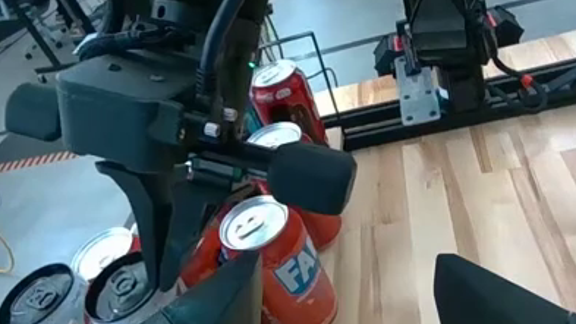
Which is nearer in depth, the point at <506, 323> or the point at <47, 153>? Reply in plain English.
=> In this photo, of the point at <506, 323> and the point at <47, 153>, the one closer to the camera is the point at <506, 323>.
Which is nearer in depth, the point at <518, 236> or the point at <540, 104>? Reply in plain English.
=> In this photo, of the point at <518, 236> and the point at <540, 104>, the one closer to the camera is the point at <518, 236>.
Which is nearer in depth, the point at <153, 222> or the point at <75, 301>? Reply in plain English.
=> In this photo, of the point at <153, 222> and the point at <75, 301>, the one closer to the camera is the point at <153, 222>.
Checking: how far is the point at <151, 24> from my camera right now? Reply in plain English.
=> The depth of the point at <151, 24> is 9.2 inches.
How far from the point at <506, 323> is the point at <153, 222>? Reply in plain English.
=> The direct distance between the point at <153, 222> and the point at <506, 323> works out to 8.6 inches.
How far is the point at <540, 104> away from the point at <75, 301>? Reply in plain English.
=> The distance from the point at <540, 104> to the point at <75, 301> is 21.7 inches.
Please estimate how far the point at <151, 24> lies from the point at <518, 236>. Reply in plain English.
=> Straight-line distance, the point at <151, 24> to the point at <518, 236>: 15.5 inches.
